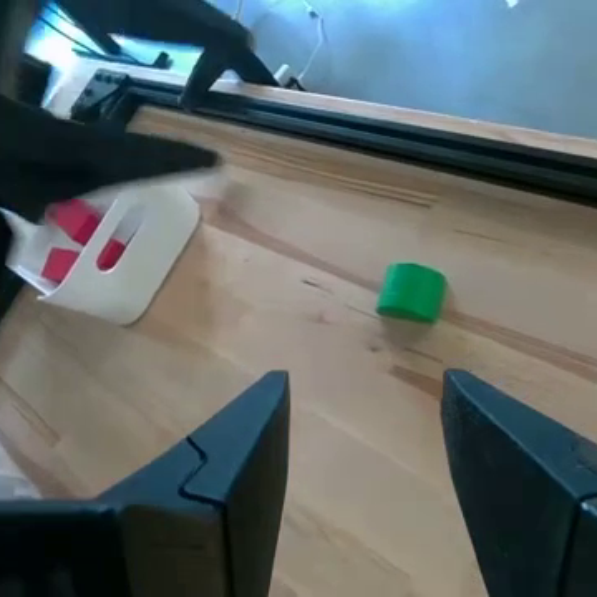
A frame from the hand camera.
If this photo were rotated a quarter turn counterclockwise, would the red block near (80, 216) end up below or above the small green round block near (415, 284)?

below

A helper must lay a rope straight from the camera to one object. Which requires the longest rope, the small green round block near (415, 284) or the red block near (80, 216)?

the red block

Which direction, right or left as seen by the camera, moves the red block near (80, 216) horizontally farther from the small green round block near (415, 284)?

left

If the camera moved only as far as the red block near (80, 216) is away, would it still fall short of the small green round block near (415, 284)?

no

